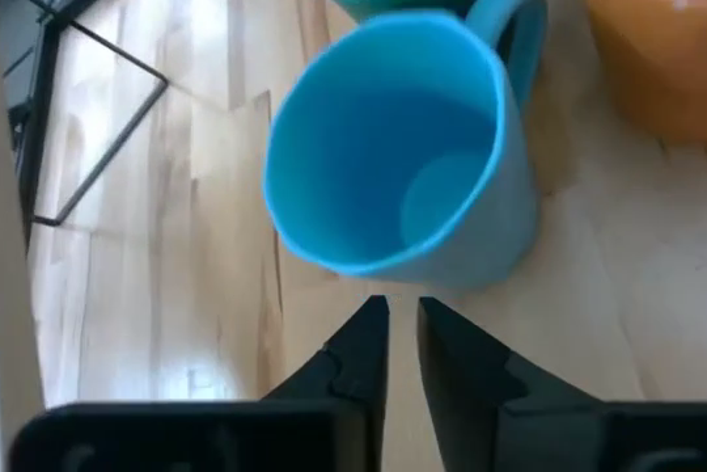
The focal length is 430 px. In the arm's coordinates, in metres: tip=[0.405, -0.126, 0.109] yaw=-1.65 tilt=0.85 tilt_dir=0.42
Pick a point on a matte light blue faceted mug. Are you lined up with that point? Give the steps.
Matte light blue faceted mug: pixel (402, 192)
Going straight down, the gripper lands at: (494, 351)
Error right in the picture: about -0.031 m
Error up in the picture: about 0.079 m
Picture right, in the arm's axes = (cos(yaw), sin(yaw)) = (cos(-1.65), sin(-1.65)) = (-0.079, -0.997)
Picture up, in the arm's axes = (-sin(yaw), cos(yaw)) = (0.997, -0.079)
Move = error right * picture right + error up * picture up = -0.031 * (-0.079, -0.997) + 0.079 * (0.997, -0.079) = (0.081, 0.025) m
Target = tip + move = (0.405, -0.126) + (0.081, 0.025) = (0.486, -0.101) m
Distance to move = sqrt(0.081^2 + 0.025^2) = 0.085 m
Lined up (within 0.02 m)? 0.085 >= 0.02, so no
